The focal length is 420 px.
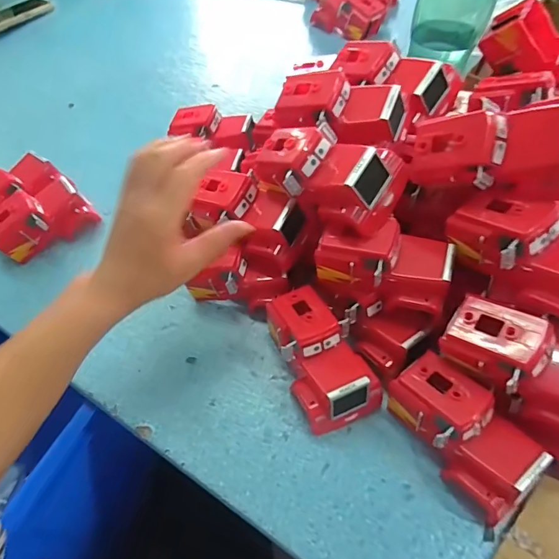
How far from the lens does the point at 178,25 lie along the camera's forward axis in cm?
89.5

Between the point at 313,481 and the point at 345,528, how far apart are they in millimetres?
41

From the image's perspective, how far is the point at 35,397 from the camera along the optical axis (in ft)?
1.023

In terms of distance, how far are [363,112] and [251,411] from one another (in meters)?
0.302

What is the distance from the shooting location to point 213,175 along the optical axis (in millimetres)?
438

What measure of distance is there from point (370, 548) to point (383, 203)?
0.283 m

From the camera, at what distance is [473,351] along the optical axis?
358 mm

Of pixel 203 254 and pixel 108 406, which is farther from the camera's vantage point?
pixel 108 406

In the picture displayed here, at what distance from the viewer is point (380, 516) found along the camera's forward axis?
0.371m

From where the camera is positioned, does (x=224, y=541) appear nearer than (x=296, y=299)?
No

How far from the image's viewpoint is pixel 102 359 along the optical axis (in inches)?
16.71

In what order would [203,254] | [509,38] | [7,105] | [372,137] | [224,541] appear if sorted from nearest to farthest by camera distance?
1. [203,254]
2. [372,137]
3. [509,38]
4. [224,541]
5. [7,105]

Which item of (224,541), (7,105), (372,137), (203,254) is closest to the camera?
(203,254)

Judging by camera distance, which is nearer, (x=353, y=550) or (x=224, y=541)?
(x=353, y=550)

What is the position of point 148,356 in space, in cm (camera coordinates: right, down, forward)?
(-14.3, 8.2, 43.5)

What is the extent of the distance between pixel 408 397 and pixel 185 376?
0.695 feet

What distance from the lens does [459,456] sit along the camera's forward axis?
0.366 meters

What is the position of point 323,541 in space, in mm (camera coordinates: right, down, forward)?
(33, 214, 358)

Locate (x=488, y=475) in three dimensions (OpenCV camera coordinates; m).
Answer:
(0.156, 0.149, 0.352)

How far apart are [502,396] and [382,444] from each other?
0.352 feet

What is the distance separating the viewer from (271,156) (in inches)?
15.35

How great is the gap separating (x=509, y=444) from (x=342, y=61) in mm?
399

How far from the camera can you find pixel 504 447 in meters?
0.360
